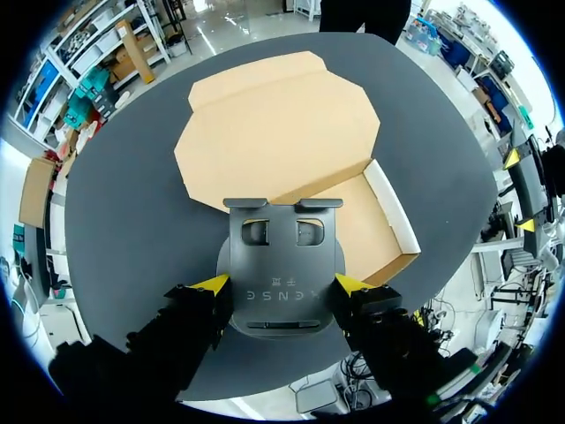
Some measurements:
I need to know which is nearer the camera, the dark grey metal phone stand seen at (282, 283) or the tray seen at (364, 222). Format: JSON -> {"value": "dark grey metal phone stand"}
Depth estimate for the spot at (267, 211), please. Use centimeters. Format: JSON -> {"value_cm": 9.7}
Could you estimate how far the spot at (133, 148) is from the camera (centimeters)? Format: JSON -> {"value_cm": 27.3}
i need the depth for the spot at (288, 316)
Use centimeters. Format: JSON -> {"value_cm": 9.5}
